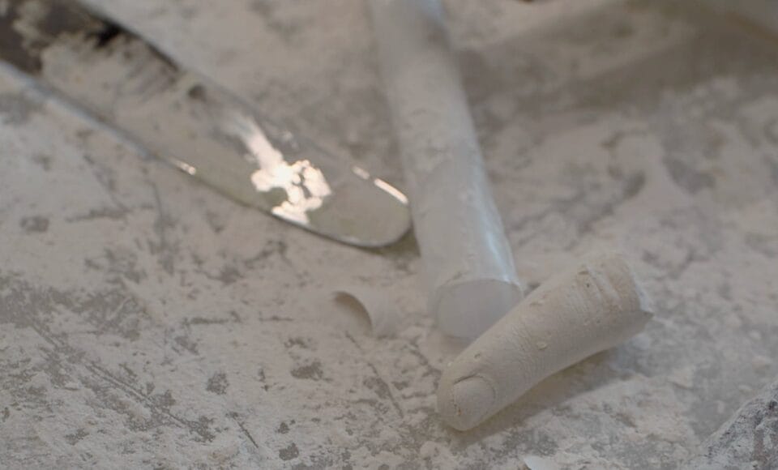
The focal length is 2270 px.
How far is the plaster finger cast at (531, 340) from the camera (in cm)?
55.8
